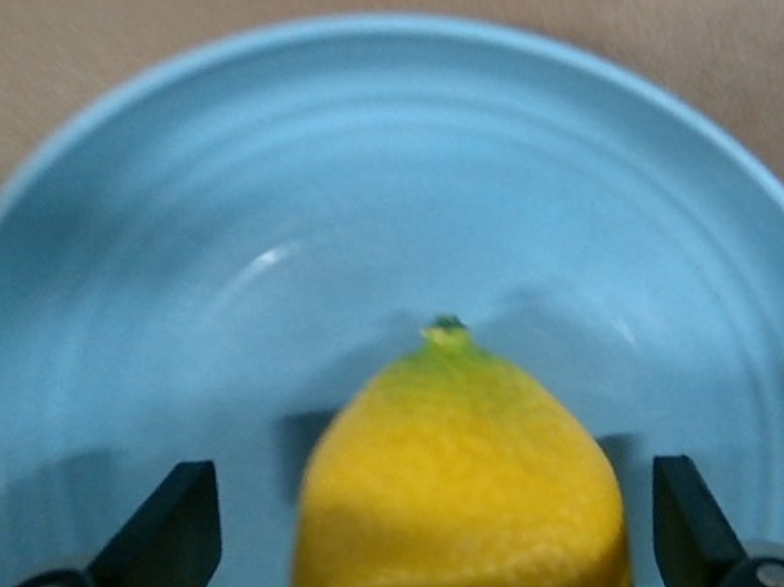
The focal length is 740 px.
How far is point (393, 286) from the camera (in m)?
0.158
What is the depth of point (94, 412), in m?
0.157
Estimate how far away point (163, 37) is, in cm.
15.9
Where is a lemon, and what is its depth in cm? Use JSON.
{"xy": [458, 530], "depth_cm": 10.8}
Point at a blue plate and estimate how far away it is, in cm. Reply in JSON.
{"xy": [247, 229], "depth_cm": 15.5}
